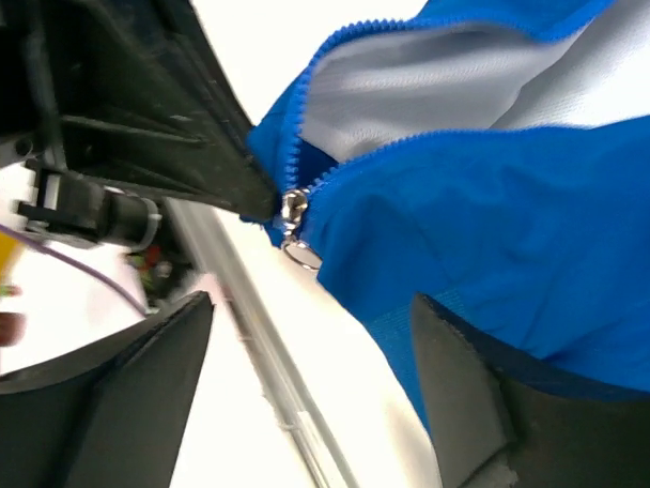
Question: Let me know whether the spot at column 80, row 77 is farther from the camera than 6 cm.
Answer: yes

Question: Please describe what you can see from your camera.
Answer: A blue fabric item with a pale grey lining lies on a white surface, and its zipper is undone down to a silver slider with a ring-like pull. A black robot gripper reaches in from the upper left and is at the fabric next to the slider, while two dark fingers show at the bottom edge. A metal rail and some blurry equipment are visible on the left.

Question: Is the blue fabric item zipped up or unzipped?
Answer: Unzipped, with the opening spread apart.

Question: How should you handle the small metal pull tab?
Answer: Pinch it firmly and pull it gently along the track so the fabric doesn't snag.

